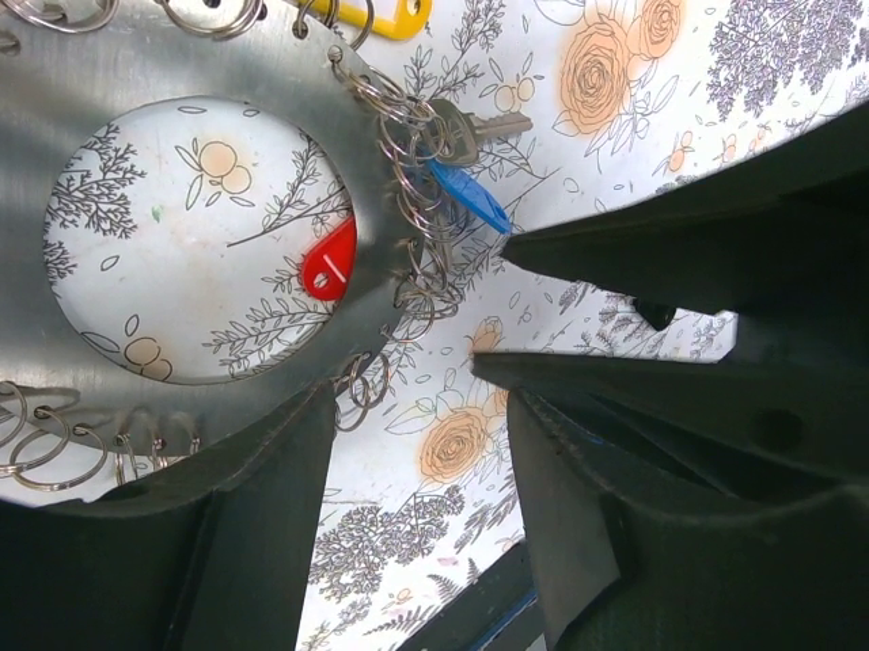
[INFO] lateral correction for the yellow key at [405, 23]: Left 5 mm
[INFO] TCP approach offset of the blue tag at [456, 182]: 71 mm
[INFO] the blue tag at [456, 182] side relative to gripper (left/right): Right
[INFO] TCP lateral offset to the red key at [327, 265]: Left 31 mm
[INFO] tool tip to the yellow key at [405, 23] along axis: 94 mm
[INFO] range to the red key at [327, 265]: 179 mm
